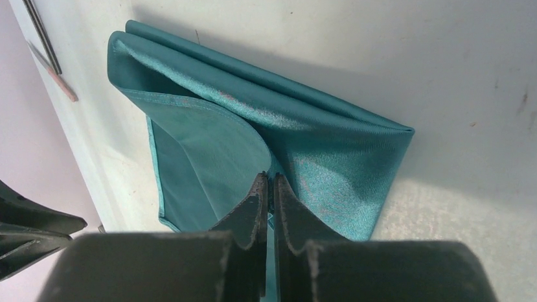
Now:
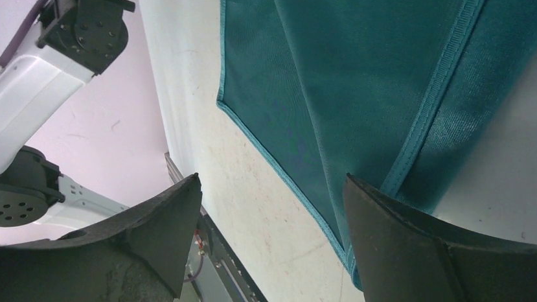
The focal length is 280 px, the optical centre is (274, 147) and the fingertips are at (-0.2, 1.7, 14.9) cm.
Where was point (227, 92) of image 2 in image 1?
[168, 212]
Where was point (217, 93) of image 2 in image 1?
[159, 210]
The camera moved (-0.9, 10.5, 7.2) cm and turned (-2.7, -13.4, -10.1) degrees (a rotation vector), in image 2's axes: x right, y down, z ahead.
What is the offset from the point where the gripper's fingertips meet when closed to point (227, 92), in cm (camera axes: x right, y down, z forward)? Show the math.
Match in image 1: (168, 212)
Lens distortion: small
Without the rotation = (168, 212) rotated by (2.7, 13.4, 10.1) degrees = (230, 182)
Disparity in y = 182 − 92 = 90 px
Pixels from centre = 182 − 147 = 35 px
Depth = (focal length × move down − pixels from centre × move ahead) ÷ disparity = (280 × 10.5 − 35 × 7.2) ÷ 90 = (2940 − 252) ÷ 90 = 2688 ÷ 90 = 29.9 cm
Right of the camera = (x − centre x) × depth ÷ focal length = (227 − 274) × 29.9 ÷ 280 = -5.0 cm
Down from the camera = (y − centre y) × depth ÷ focal length = (92 − 147) × 29.9 ÷ 280 = -5.9 cm
From the fingertips = (right, down, depth) − fingertips = (-5.0, -5.9, 29.9) − (-0.2, 1.7, 14.9) = (-4.8, -7.6, 15.0) cm
Between the fingers? no
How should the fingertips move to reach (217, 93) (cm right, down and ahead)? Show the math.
Match in image 1: (159, 210)
Lens distortion: small
Without the rotation = (159, 210) rotated by (2.7, 13.4, 10.1) degrees = (223, 179)
Disparity in y = 179 − 93 = 86 px
Pixels from centre = 179 − 147 = 32 px
Depth = (focal length × move down − pixels from centre × move ahead) ÷ disparity = (280 × 10.5 − 32 × 7.2) ÷ 86 = (2940 − 230.4) ÷ 86 = 2709.6 ÷ 86 = 31.5 cm
Right of the camera = (x − centre x) × depth ÷ focal length = (217 − 274) × 31.5 ÷ 280 = -6.4 cm
Down from the camera = (y − centre y) × depth ÷ focal length = (93 − 147) × 31.5 ÷ 280 = -6.1 cm
From the fingertips = (right, down, depth) − fingertips = (-6.4, -6.1, 31.5) − (-0.2, 1.7, 14.9) = (-6.2, -7.8, 16.6) cm
Between the fingers? no
